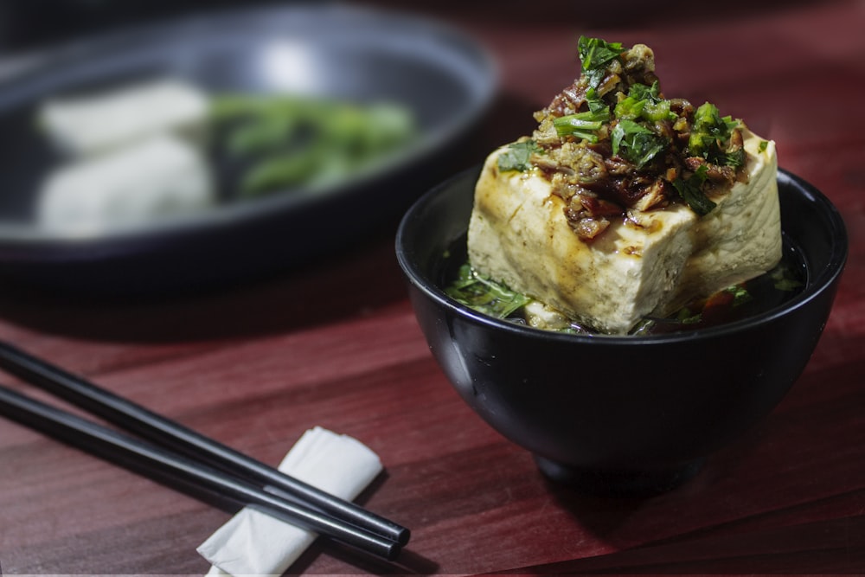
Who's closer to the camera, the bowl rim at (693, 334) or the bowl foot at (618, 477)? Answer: bowl rim
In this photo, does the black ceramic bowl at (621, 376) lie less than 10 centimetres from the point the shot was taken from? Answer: no
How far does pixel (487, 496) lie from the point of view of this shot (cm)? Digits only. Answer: 36.1
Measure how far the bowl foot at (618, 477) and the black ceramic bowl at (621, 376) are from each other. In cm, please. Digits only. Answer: 5.6
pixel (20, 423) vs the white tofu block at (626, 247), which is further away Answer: pixel (20, 423)
